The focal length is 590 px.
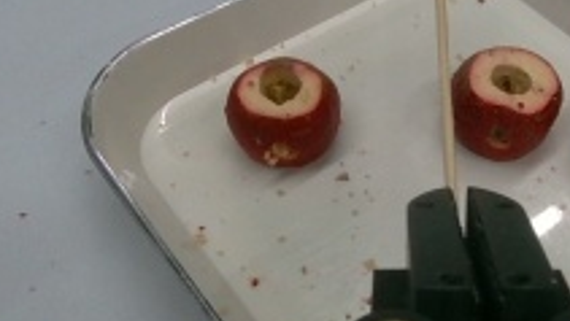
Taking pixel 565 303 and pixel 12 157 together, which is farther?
pixel 12 157

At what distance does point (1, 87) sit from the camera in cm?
19.2

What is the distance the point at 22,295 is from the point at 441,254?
0.361 feet

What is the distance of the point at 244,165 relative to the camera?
16.3 centimetres

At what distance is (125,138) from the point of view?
0.166m

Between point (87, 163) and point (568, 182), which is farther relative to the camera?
point (87, 163)

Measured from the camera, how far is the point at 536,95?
5.66 inches

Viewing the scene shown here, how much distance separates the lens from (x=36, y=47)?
0.661ft

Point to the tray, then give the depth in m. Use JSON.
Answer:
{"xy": [117, 95], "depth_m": 0.166}

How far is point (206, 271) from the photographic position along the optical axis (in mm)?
143

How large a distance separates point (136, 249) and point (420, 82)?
92 millimetres

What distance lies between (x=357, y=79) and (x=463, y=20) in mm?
45

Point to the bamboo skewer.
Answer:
(444,55)

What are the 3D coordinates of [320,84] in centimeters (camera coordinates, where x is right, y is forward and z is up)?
(1.0, 15.4, 1.9)

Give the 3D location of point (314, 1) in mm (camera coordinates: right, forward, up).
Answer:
(10, 190, 50)

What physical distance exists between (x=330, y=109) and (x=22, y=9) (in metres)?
0.117

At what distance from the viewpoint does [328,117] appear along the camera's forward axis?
152mm

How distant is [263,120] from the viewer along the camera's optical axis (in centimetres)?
15.0

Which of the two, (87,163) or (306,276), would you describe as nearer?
(306,276)
